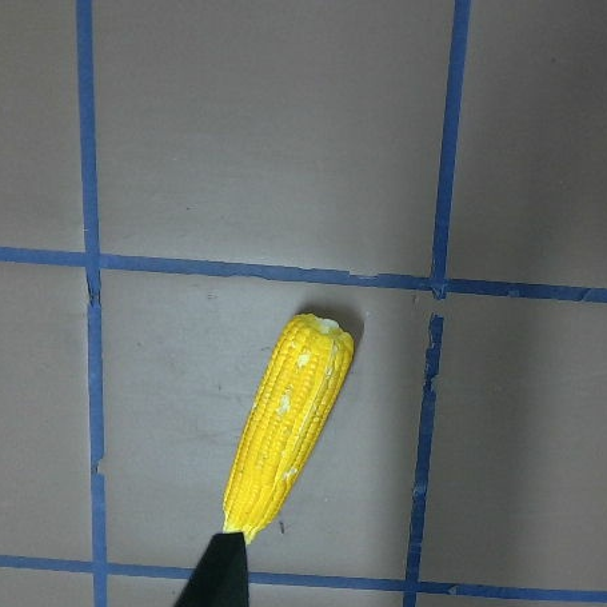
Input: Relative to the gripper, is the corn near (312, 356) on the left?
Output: Yes
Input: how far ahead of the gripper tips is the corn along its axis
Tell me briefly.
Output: 23.5 cm in the pointing direction.
